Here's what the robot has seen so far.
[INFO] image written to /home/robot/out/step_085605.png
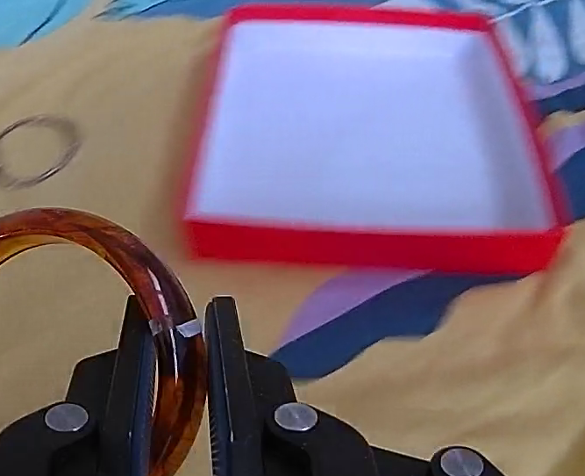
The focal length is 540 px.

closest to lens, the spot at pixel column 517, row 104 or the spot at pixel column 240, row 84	spot at pixel column 517, row 104
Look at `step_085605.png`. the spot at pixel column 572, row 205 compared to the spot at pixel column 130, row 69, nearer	spot at pixel column 572, row 205
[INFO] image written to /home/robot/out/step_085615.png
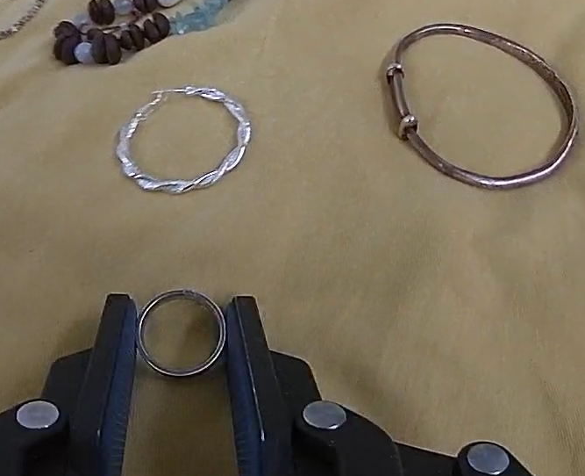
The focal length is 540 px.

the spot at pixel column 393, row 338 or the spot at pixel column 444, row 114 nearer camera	spot at pixel column 393, row 338
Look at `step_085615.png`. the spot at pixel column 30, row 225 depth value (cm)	14
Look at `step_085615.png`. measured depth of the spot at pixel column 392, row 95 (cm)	17
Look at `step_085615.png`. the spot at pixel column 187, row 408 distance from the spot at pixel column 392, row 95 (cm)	11
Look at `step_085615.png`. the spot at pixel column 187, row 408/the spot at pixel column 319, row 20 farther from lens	spot at pixel column 319, row 20
